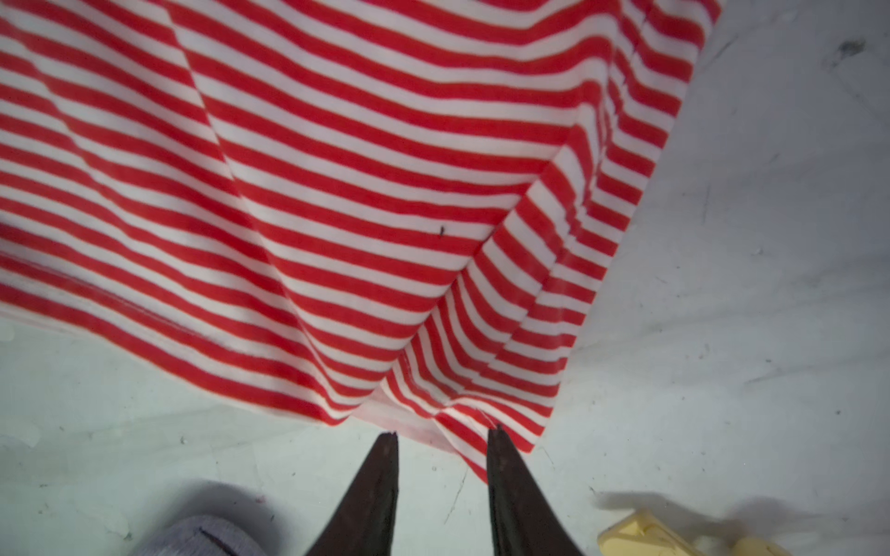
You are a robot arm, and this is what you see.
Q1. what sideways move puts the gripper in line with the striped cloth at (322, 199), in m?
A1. 0.041 m left

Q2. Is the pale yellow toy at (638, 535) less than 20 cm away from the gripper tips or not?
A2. yes

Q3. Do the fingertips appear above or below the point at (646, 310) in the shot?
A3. below

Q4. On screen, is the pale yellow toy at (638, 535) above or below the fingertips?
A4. below

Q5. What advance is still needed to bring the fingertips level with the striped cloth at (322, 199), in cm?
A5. 4.3 cm

